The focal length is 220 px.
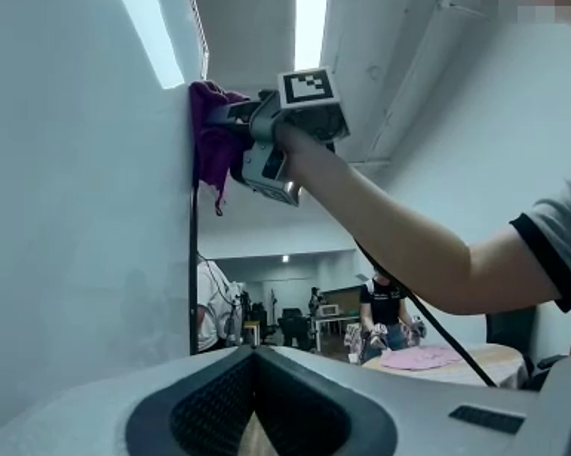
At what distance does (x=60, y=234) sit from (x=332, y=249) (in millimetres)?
4569

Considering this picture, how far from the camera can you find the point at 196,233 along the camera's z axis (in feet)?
0.85

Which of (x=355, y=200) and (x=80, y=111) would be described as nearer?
(x=80, y=111)

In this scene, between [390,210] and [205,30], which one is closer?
[390,210]

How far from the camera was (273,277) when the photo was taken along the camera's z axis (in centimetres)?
467.2

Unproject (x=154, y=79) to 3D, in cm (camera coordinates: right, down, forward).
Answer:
(-11.9, -14.5, 17.0)

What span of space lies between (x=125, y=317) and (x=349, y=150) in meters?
3.59

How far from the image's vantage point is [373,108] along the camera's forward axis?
255.2cm

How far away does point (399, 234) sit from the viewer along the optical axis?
25.3cm

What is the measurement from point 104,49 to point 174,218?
0.520ft

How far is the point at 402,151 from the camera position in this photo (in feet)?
9.44

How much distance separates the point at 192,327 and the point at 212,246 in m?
4.38

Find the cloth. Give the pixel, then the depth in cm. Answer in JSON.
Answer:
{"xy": [211, 142], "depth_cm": 28.7}

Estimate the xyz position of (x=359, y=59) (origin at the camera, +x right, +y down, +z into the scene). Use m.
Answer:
(0.784, -1.668, 1.942)

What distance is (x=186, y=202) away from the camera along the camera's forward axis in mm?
243

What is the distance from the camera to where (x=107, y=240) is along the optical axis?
0.361 ft

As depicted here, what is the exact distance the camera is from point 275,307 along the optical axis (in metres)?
4.56

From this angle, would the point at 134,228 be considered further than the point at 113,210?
Yes
